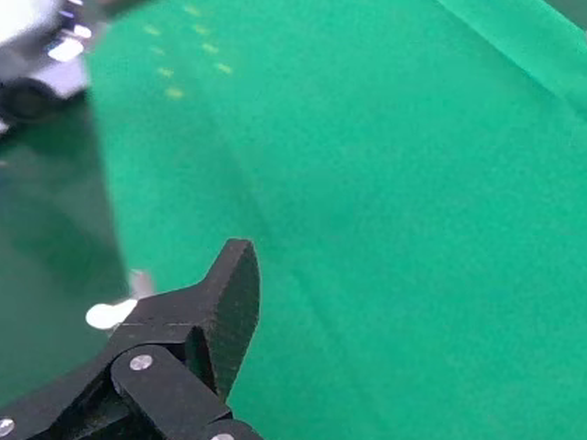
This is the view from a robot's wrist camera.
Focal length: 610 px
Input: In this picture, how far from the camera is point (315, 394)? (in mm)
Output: 524
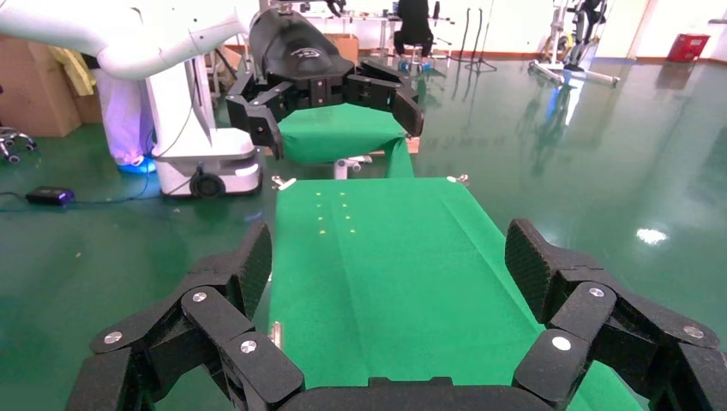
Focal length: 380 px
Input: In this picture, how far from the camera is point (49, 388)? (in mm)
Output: 1127
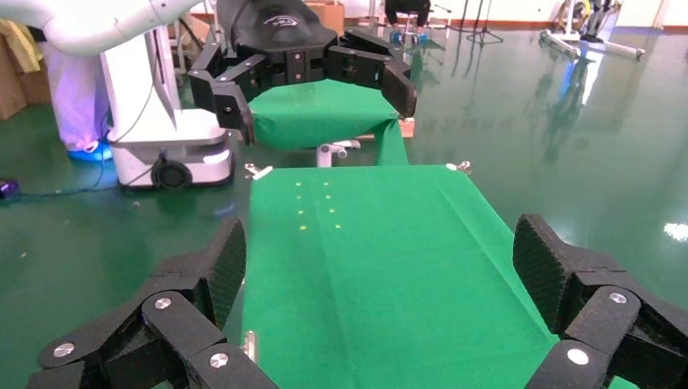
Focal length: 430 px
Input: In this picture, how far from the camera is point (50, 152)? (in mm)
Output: 2357
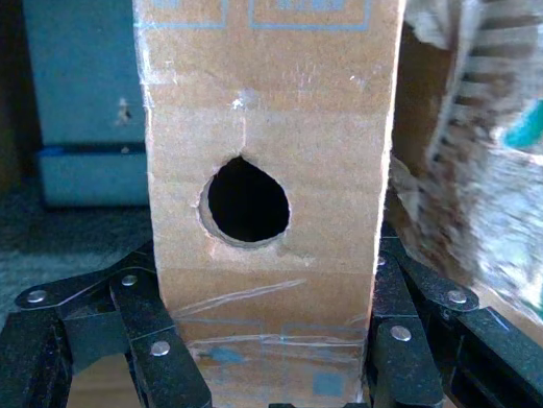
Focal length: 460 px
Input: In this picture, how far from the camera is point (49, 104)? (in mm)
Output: 370
